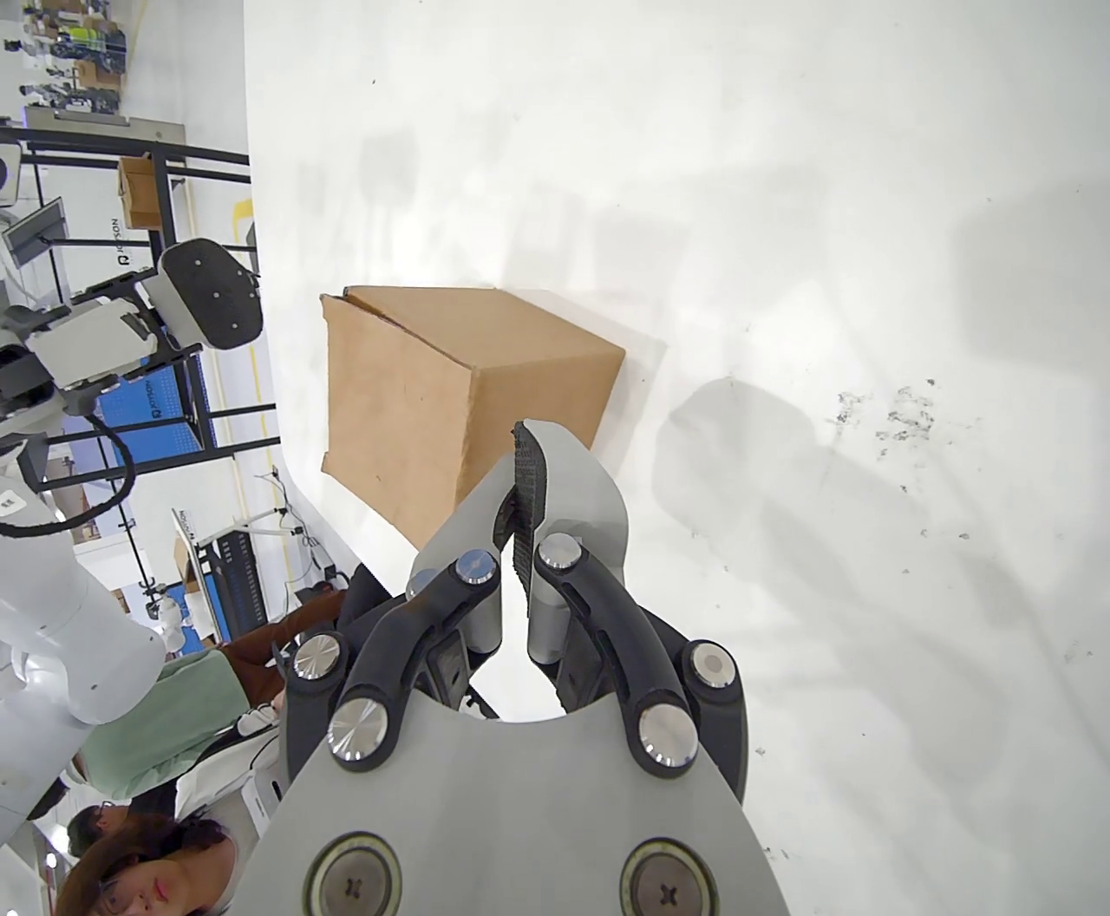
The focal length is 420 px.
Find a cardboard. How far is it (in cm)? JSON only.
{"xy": [434, 376], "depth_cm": 13.2}
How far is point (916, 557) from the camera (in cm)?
11.2
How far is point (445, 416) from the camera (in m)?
0.134
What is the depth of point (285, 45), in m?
0.322
